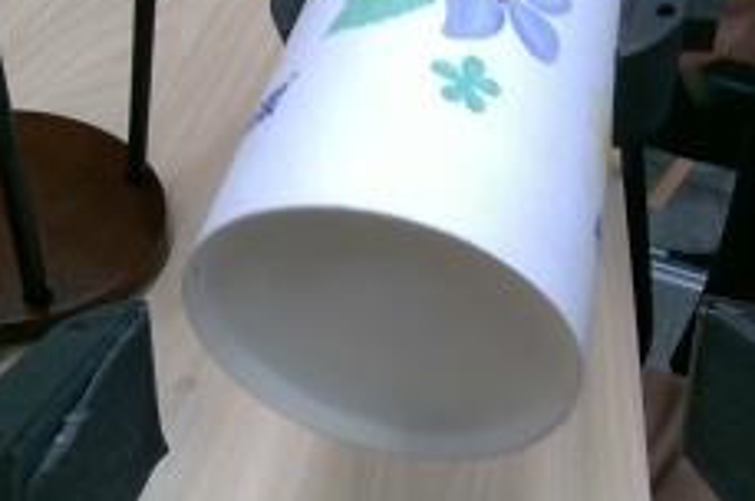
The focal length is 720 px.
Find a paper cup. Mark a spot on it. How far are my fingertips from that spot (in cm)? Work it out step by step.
Where the fingertips would meet: at (414, 341), depth ≈ 11.4 cm
Paper cup: at (390, 275), depth ≈ 8.4 cm
Ahead = object depth - fingertip depth = 8.4 - 11.4 = -3.0 cm
Right of the fingertips ≈ -0.5 cm
Down from the fingertips ≈ -1.0 cm
Total distance = √(ahead² + right² + down²) = √((-3.0)² + (-0.5)² + (-1.0)²) = 3.2 cm
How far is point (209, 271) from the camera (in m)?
0.093
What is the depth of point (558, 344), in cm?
8.5
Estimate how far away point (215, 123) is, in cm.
31.5
